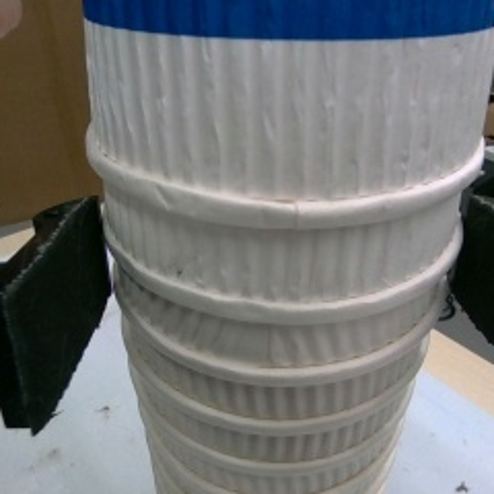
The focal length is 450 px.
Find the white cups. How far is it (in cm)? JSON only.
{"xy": [283, 278], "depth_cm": 6.8}
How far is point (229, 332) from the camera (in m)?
0.07
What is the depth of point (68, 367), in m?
0.09
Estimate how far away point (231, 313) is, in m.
0.07
